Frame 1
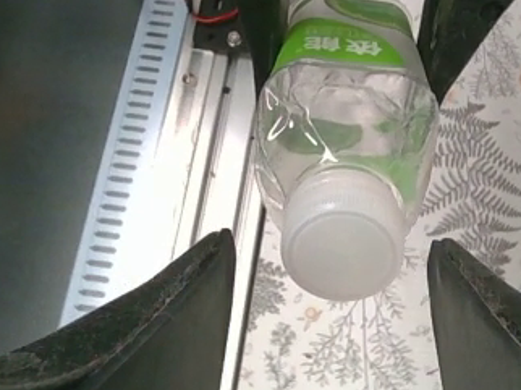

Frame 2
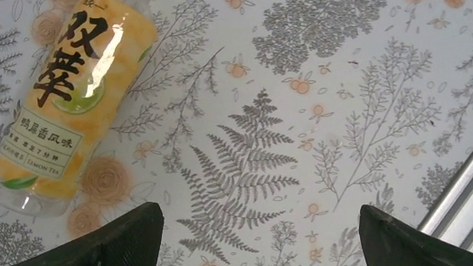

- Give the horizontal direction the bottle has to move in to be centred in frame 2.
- Right
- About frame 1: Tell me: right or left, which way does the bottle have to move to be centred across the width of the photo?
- Left
